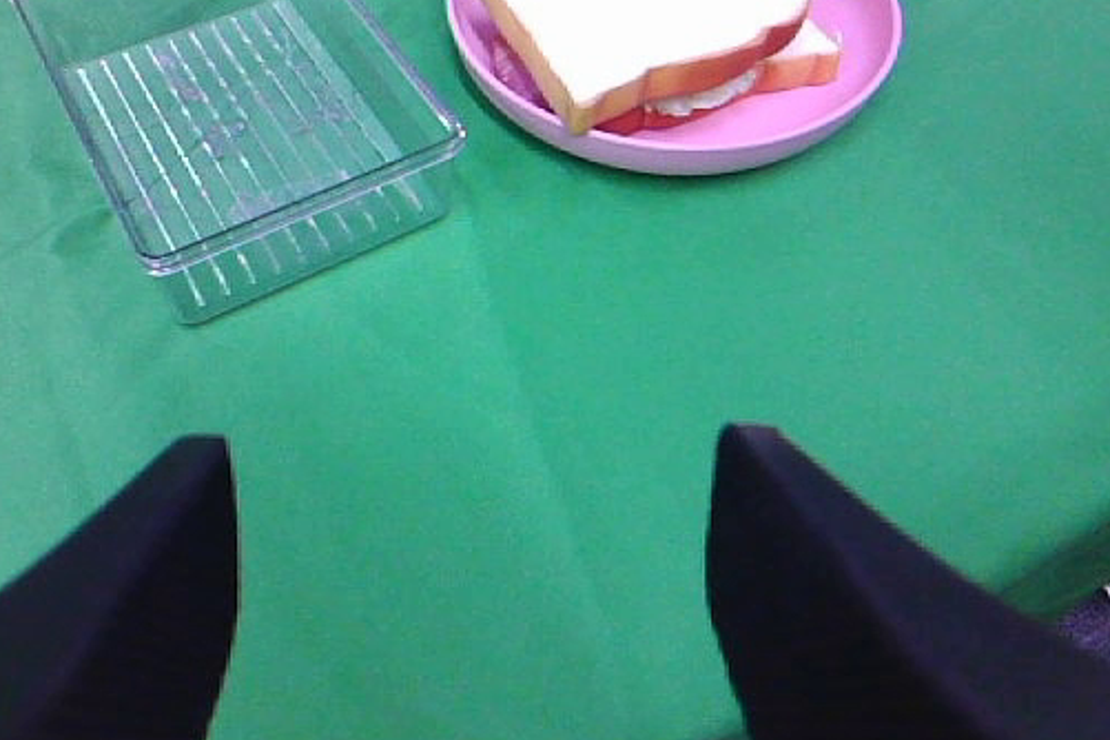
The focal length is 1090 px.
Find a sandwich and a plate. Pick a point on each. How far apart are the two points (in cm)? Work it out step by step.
Sandwich: pixel (656, 14), depth ≈ 48.2 cm
Plate: pixel (761, 129), depth ≈ 48.9 cm
Difference across the image ≈ 6.9 cm
Depth difference = 48.9 - 48.2 = 0.7 cm
Distance = sqrt(difference across the image^2 + depth difference^2) = sqrt(6.9^2 + 0.7^2) = 6.9 cm
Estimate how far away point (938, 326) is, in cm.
43.0
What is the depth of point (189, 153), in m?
0.489
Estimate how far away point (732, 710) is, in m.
0.340
